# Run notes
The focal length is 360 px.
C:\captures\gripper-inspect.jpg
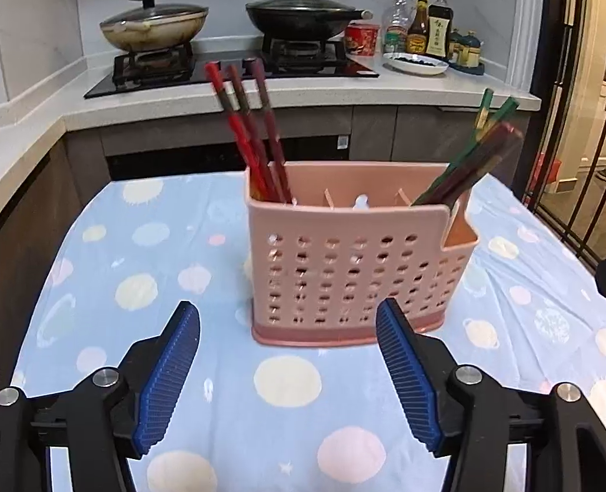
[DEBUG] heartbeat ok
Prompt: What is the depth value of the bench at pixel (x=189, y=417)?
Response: around 25.0cm

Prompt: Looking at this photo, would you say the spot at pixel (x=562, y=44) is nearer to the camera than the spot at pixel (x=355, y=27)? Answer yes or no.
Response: yes

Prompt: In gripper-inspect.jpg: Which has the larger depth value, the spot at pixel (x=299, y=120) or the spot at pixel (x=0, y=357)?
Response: the spot at pixel (x=299, y=120)

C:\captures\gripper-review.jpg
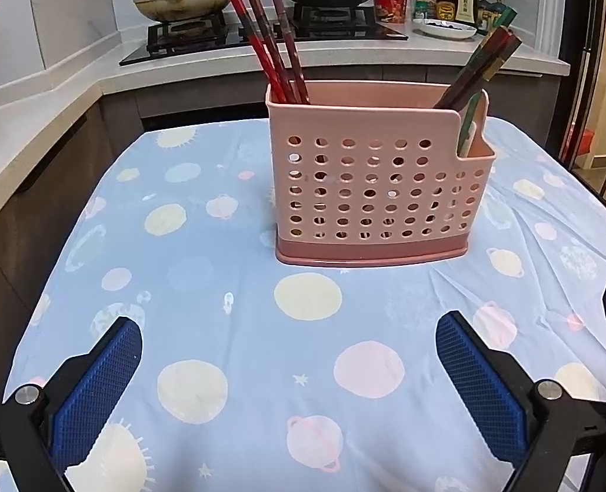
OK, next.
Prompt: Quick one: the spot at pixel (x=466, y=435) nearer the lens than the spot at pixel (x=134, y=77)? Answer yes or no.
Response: yes

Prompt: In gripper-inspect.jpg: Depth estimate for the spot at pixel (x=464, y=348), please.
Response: around 31.2cm

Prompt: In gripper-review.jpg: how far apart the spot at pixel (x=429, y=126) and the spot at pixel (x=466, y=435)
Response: around 21.2cm

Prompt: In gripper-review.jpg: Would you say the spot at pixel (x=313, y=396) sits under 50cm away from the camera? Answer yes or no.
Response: yes

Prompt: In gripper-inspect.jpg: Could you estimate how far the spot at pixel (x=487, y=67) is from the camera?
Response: around 107.1cm

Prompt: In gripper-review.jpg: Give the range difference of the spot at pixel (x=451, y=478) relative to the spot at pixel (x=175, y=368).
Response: around -6.3cm

